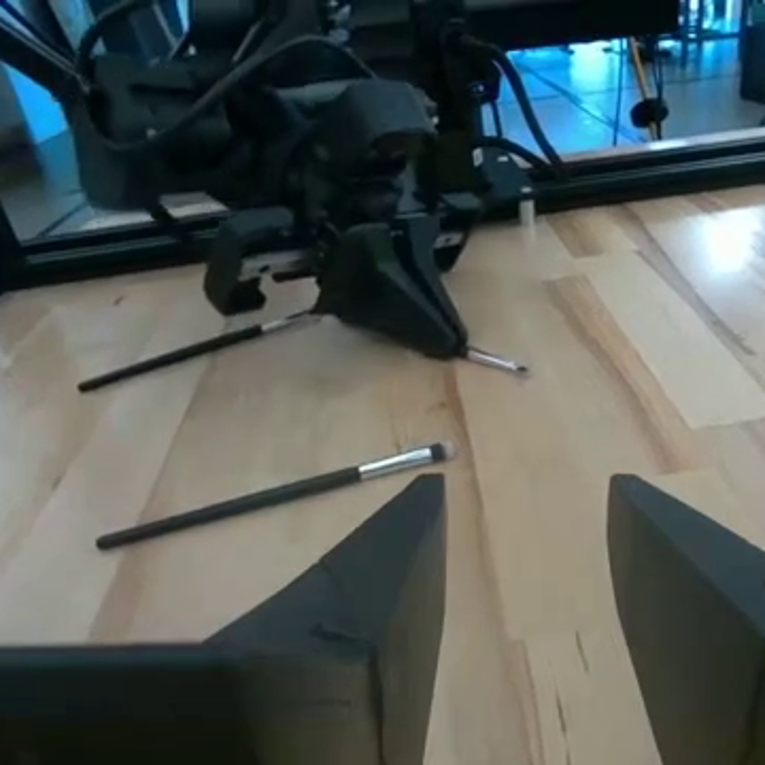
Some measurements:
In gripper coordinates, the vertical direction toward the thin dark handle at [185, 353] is down.
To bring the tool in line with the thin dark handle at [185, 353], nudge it left.
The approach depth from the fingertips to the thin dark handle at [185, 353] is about 28.3 cm.
